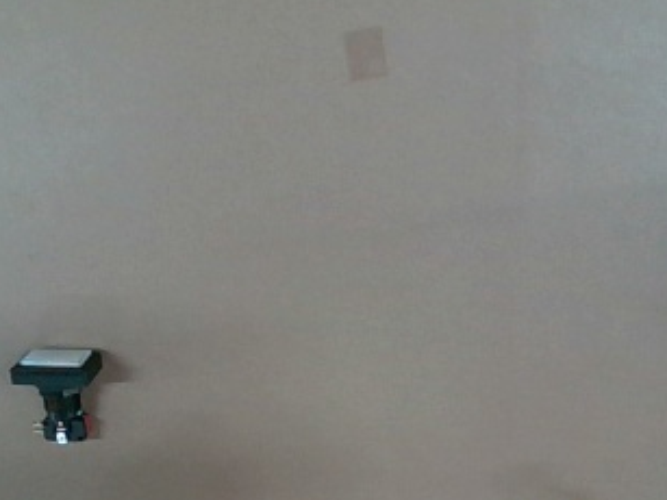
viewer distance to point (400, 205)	54.5 centimeters.
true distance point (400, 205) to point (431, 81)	7.8 centimeters.
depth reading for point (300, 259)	55.2 centimeters.
